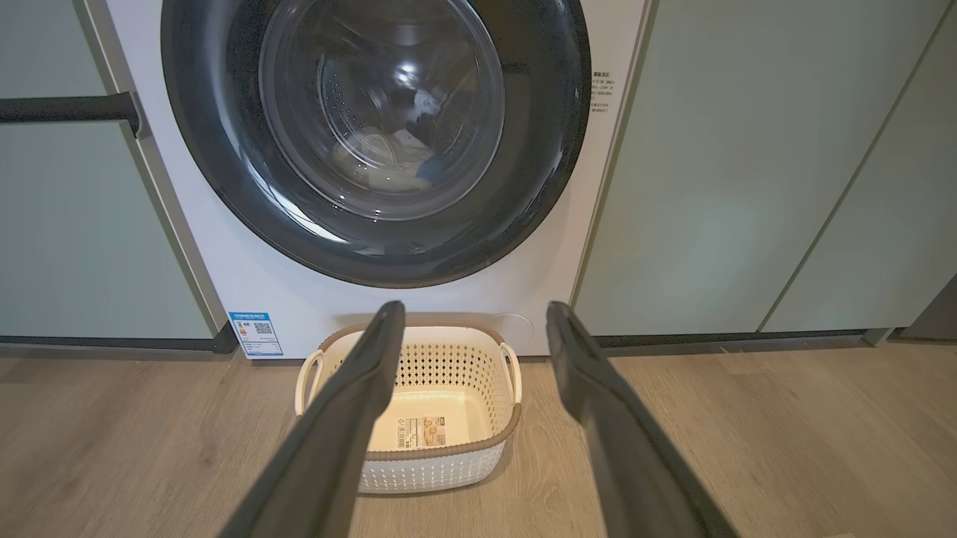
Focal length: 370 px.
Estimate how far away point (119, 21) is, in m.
0.374
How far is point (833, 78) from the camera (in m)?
0.469
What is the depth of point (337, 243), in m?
0.521
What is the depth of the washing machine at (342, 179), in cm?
51.3
